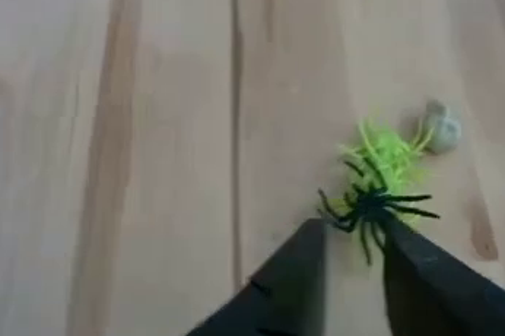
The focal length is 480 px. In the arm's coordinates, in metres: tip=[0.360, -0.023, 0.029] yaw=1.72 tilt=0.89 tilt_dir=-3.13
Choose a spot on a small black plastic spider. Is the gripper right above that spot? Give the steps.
Small black plastic spider: pixel (368, 211)
Spot straight below the gripper: (331, 288)
Gap right in the image ~ 0.011 m
Gap up in the image ~ 0.025 m
Image right, in the arm's axes = (cos(yaw), sin(yaw)) = (cos(1.72), sin(1.72)) = (-0.149, 0.989)
Image up, in the arm's axes = (-sin(yaw), cos(yaw)) = (-0.989, -0.149)
Move = gap right * image right + gap up * image up = 0.011 * (-0.149, 0.989) + 0.025 * (-0.989, -0.149) = (-0.026, 0.007) m
Target = tip + move = (0.360, -0.023) + (-0.026, 0.007) = (0.334, -0.016) m
Distance to move = sqrt((-0.026)**2 + 0.007**2) = 0.027 m
Lined up (within 0.02 m)? 0.027 >= 0.02, so no
